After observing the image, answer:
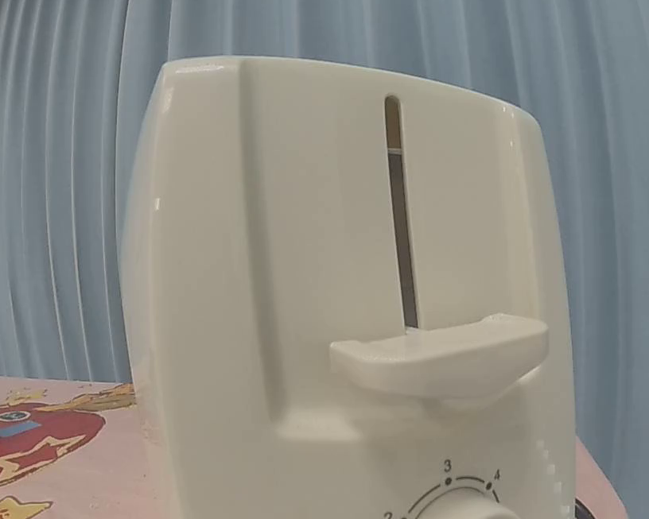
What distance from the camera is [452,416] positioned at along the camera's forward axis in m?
0.092

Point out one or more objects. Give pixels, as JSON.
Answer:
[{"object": "lever", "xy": [442, 350]}]

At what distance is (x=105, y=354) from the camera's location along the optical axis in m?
1.280

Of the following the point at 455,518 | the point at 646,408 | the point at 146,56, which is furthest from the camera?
the point at 146,56

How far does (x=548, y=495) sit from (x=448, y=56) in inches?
33.91

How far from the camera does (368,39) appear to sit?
0.845m

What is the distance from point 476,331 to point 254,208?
0.058 metres

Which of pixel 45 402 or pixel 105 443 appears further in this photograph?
pixel 45 402

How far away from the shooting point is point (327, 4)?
3.082ft

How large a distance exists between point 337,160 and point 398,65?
855 millimetres

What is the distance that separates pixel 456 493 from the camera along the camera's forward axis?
0.088 m

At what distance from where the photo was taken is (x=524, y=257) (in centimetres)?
11.0

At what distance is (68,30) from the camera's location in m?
1.422

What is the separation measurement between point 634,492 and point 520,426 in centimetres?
95.7

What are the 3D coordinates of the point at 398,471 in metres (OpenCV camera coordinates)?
(0.016, 0.048, 0.085)

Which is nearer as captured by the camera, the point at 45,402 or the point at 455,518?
the point at 455,518

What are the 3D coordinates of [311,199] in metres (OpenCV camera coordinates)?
(-0.003, -0.013, 0.091)

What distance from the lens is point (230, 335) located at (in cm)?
8.1
